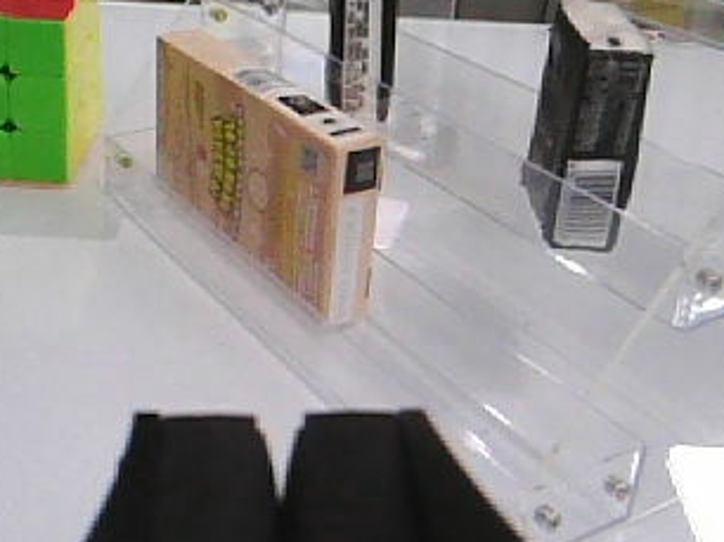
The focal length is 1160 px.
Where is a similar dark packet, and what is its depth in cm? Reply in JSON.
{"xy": [363, 13], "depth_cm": 48.9}
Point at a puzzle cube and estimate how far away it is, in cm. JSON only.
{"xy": [13, 72], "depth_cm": 57.8}
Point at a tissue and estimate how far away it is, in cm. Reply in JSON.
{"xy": [587, 124], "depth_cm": 38.4}
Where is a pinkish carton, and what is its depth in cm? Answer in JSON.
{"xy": [268, 178], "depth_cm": 49.8}
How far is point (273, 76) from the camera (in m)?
0.518
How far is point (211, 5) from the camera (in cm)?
59.2
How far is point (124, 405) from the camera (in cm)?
44.0
